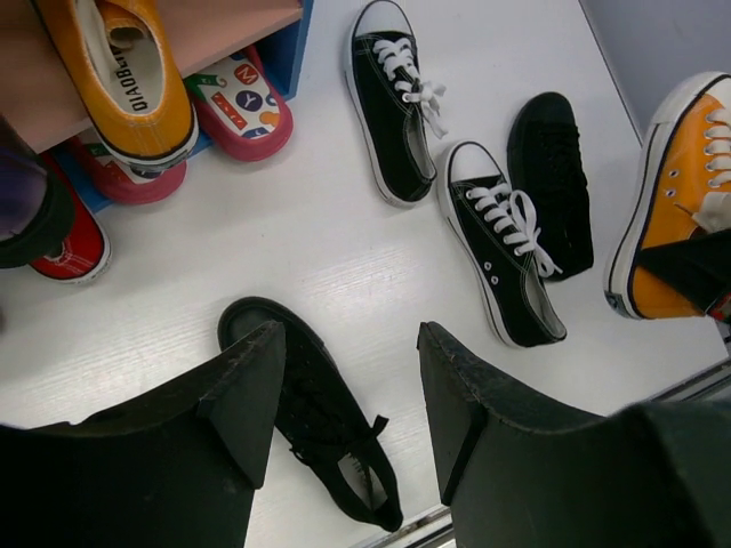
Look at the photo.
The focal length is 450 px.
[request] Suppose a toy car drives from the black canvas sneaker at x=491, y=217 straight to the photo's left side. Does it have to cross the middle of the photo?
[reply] yes
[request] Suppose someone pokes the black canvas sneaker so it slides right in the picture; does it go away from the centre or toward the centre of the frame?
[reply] away from the centre
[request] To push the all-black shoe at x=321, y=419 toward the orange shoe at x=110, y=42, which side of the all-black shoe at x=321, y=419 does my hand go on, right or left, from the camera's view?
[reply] right
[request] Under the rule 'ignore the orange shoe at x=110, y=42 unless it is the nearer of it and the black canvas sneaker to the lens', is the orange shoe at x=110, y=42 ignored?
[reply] no
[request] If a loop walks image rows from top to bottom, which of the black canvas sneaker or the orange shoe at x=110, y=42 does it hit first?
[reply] the orange shoe
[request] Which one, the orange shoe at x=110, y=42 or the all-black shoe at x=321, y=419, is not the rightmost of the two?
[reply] the orange shoe
